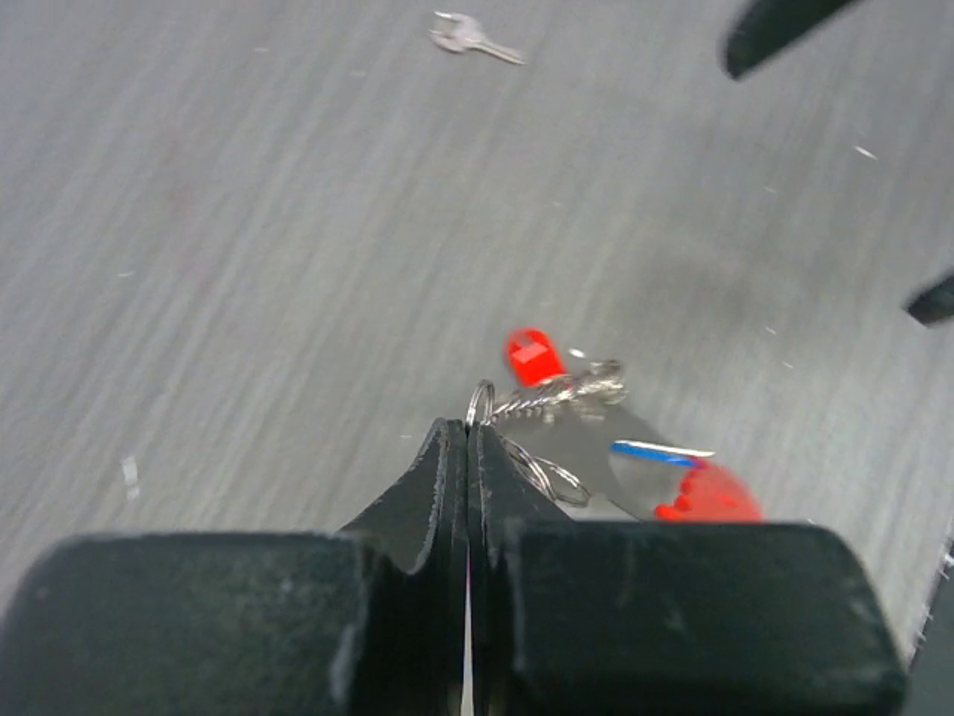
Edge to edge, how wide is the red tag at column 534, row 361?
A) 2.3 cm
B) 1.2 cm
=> A
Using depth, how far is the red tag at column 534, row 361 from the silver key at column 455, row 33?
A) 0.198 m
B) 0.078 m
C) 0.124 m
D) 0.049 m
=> A
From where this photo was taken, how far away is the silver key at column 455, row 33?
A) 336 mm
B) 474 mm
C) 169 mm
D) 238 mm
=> A
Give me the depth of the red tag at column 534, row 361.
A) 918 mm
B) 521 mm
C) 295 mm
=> C
